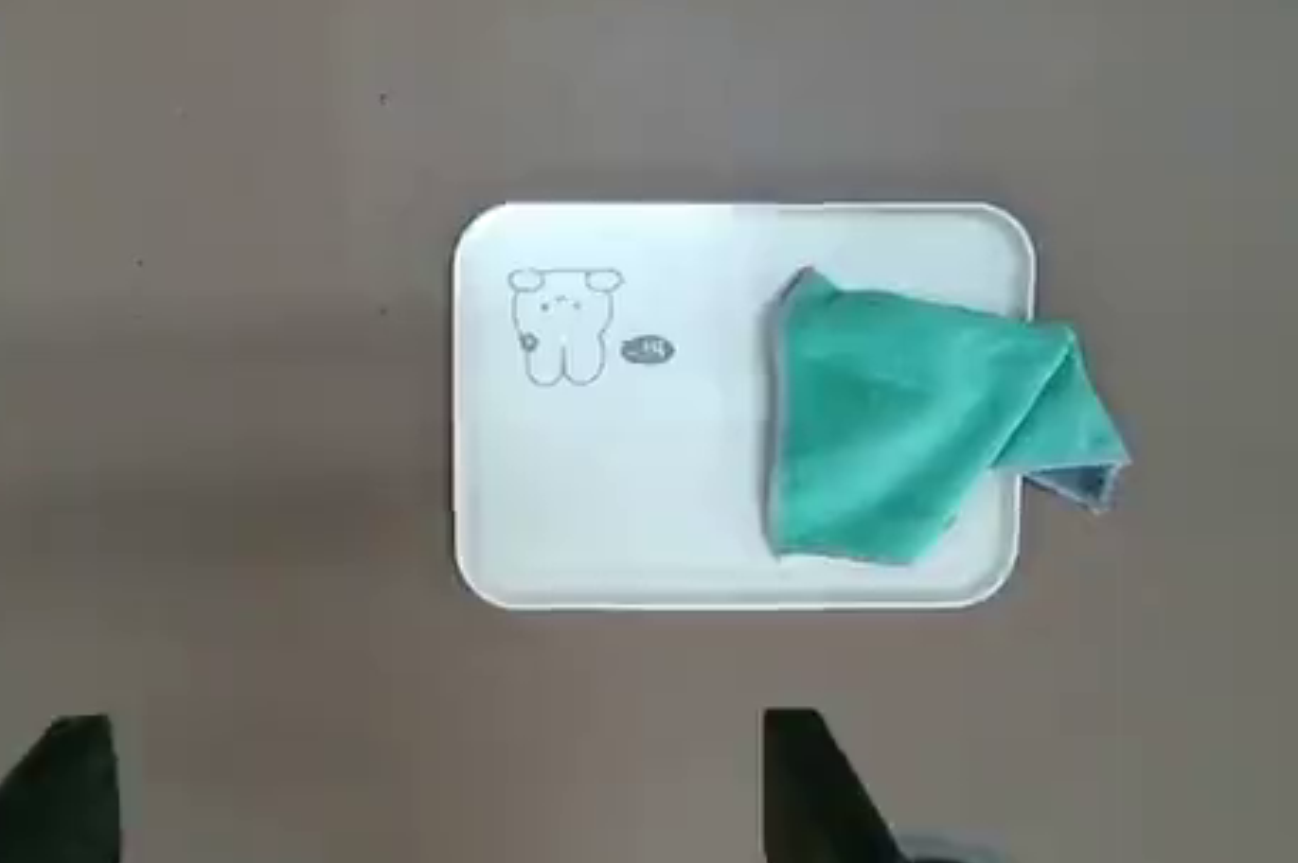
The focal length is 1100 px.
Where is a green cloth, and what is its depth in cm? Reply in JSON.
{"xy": [907, 398], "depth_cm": 55.5}
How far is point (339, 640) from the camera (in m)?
0.611
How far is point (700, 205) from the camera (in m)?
0.581
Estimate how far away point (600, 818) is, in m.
0.624
